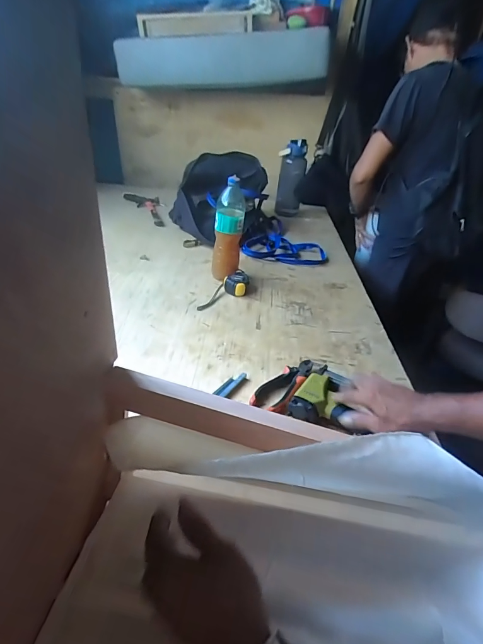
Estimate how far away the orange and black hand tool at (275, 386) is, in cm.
68.3
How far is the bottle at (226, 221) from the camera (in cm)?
99.8
